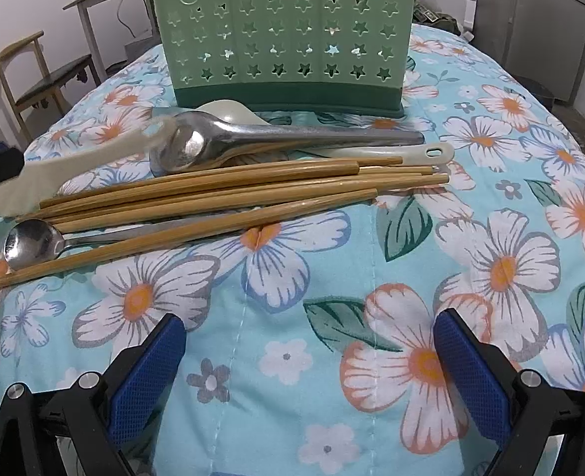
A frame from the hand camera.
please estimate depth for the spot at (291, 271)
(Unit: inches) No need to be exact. 5 inches
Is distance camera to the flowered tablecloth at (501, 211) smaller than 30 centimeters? yes
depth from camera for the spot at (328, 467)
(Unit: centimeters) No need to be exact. 7 centimeters
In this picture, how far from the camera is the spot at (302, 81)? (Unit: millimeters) 200 millimeters
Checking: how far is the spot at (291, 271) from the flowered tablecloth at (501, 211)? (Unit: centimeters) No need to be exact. 11 centimeters
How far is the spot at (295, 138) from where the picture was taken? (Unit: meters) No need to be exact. 0.17 meters
